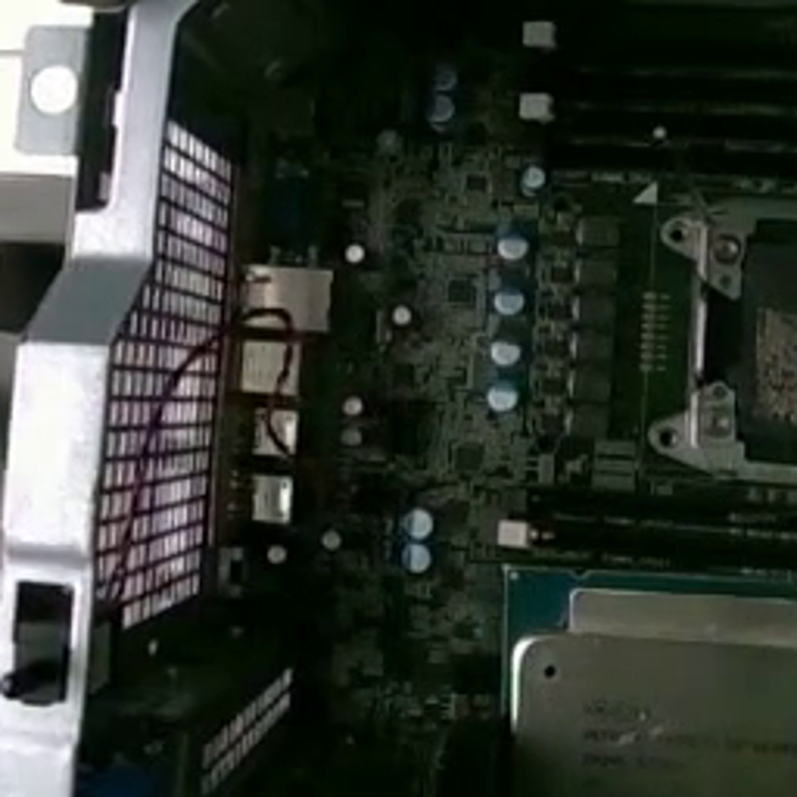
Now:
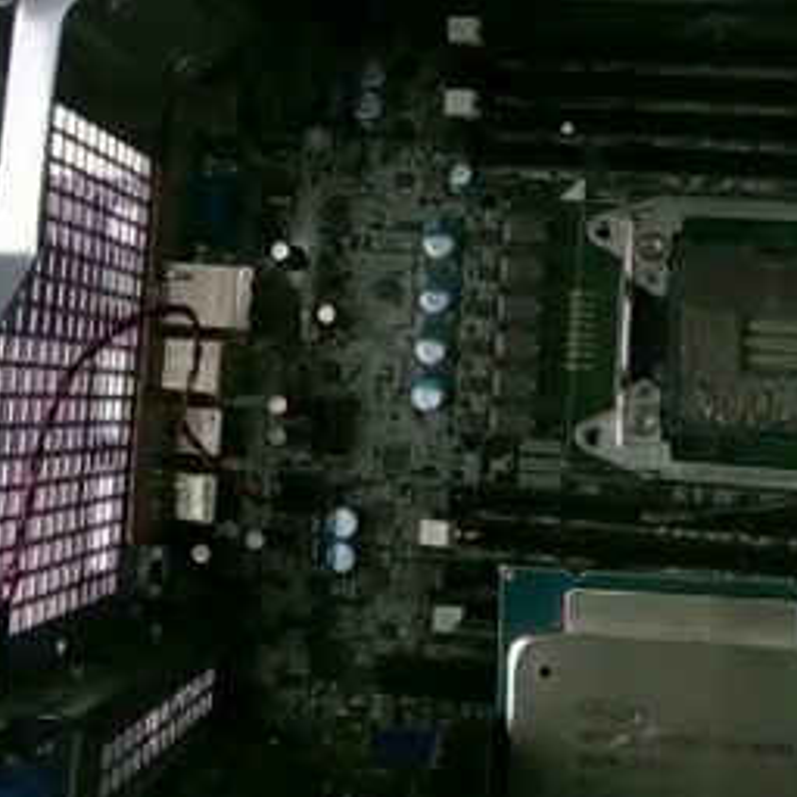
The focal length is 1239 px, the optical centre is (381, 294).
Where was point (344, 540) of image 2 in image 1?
[419, 540]
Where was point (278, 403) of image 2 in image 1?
[353, 404]
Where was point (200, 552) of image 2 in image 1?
[276, 553]
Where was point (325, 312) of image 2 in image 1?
[400, 314]
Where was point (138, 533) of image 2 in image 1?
[218, 535]
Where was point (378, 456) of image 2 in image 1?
[451, 457]
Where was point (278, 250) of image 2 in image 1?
[353, 253]
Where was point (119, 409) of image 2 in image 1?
[205, 411]
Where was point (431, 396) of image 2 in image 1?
[506, 398]
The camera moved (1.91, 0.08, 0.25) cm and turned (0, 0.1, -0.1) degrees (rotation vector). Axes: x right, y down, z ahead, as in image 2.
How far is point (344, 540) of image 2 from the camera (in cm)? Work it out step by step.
Same point in image 1: (419, 540)
Lens distortion: small
Corrected for the turn = (419, 540) rotated by (0, -0.1, 0.1) degrees = (416, 540)
Shift in x = 416 - 344 = 72 px
Pixels from centre = 416 - 381 = 35 px
Depth = (focal length * move right - pixels from centre * move ahead) / shift = (1239 * 1.91 - 35 * 0.25) / 72 = (2366.49 - 8.75) / 72 = 2357.74 / 72 = 32.7 cm
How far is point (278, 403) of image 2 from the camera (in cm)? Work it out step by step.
Same point in image 1: (353, 404)
Lens distortion: small
Corrected for the turn = (353, 404) rotated by (0, -0.1, 0.1) degrees = (351, 404)
Shift in x = 351 - 278 = 73 px
Pixels from centre = 351 - 381 = -30 px
Depth = (focal length * move right - pixels from centre * move ahead) / shift = (1239 * 1.91 - (-30) * 0.25) / 73 = (2366.49 - (-7.5)) / 73 = 2373.99 / 73 = 32.5 cm
